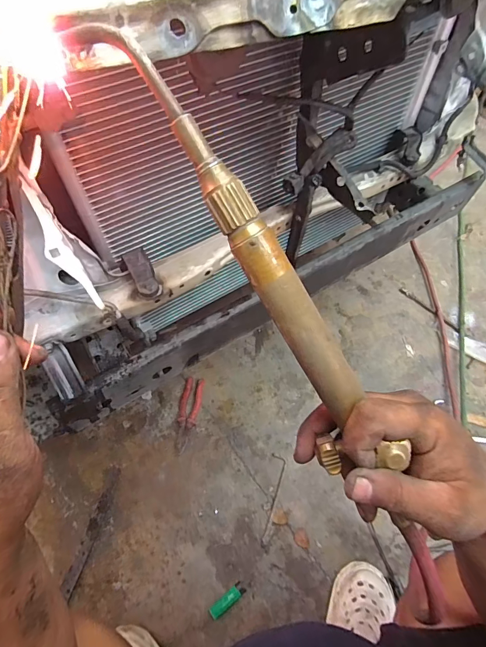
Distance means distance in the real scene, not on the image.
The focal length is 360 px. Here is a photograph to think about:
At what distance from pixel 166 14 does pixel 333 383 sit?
0.26 metres

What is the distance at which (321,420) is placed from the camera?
277 mm

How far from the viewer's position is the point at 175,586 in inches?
29.78

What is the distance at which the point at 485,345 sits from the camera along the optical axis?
40.33 inches

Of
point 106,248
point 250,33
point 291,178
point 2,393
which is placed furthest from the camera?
point 106,248

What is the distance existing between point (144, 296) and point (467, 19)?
67.1 cm

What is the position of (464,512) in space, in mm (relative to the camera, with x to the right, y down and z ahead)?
(136, 116, 223)

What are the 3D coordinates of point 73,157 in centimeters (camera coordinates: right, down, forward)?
(-19.0, -18.6, 40.7)

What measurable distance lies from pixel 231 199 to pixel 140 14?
130 millimetres

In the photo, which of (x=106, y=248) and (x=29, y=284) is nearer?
(x=29, y=284)

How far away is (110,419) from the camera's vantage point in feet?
3.01

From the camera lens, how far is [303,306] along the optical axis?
230 millimetres

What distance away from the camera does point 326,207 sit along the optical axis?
68.4cm

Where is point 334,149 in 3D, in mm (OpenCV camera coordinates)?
(116, -221, 462)

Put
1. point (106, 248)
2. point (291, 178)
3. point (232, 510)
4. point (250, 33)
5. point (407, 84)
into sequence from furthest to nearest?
1. point (232, 510)
2. point (407, 84)
3. point (106, 248)
4. point (291, 178)
5. point (250, 33)

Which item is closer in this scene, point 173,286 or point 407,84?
point 173,286

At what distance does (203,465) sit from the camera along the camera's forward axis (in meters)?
0.88

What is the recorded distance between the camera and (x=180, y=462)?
2.872ft

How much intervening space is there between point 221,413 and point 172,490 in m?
0.21

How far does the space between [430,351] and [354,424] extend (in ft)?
3.02

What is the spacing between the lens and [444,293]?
112.3 cm

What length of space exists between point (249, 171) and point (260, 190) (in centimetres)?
3.8

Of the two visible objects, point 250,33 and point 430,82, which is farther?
point 430,82
